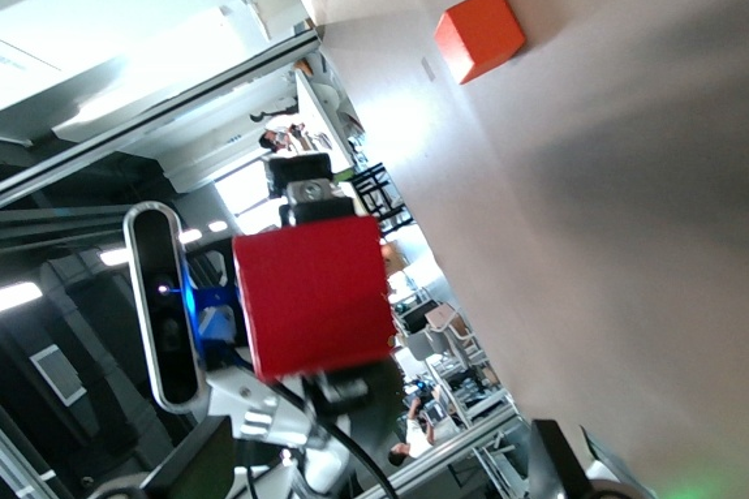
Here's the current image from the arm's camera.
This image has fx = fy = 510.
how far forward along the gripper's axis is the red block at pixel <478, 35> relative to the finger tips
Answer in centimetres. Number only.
24.2
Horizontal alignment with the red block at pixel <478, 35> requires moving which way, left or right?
right
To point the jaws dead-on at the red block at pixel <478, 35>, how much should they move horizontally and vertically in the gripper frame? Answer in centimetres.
5.8 right, then 19.4 up
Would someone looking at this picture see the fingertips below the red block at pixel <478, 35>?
yes
